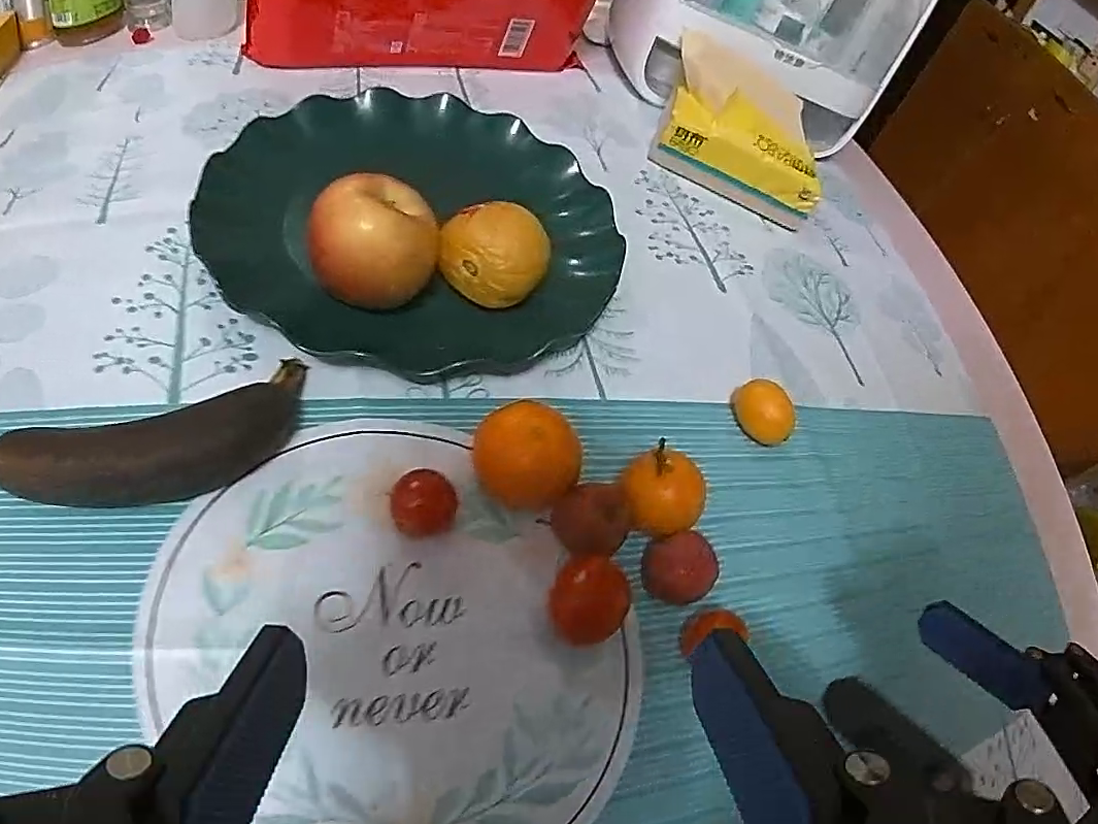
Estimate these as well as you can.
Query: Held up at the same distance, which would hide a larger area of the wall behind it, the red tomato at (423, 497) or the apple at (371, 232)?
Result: The apple
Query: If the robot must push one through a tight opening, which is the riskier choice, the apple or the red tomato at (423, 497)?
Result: The apple
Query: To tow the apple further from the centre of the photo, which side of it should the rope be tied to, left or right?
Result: Left
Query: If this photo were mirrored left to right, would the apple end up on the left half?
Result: No
